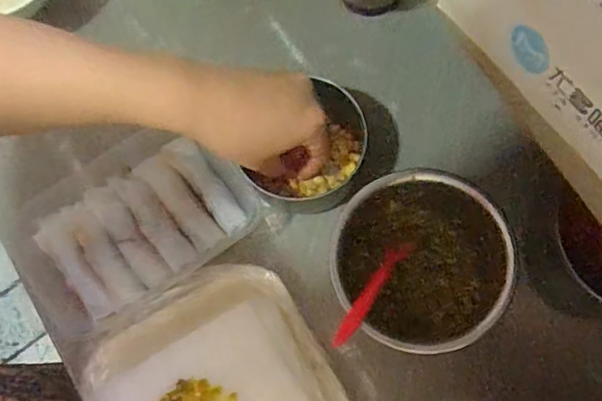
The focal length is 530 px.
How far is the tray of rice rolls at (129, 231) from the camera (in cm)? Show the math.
Endpoints: (63, 281), (236, 169)
Actual span ≈ 15.6 cm
Span in the image = √((236 − 63)² + (281 − 169)²) = 206 px
Distance from the camera = focal length × actual span ÷ span in the image = 530 × 15.6 ÷ 206 = 40.1 cm
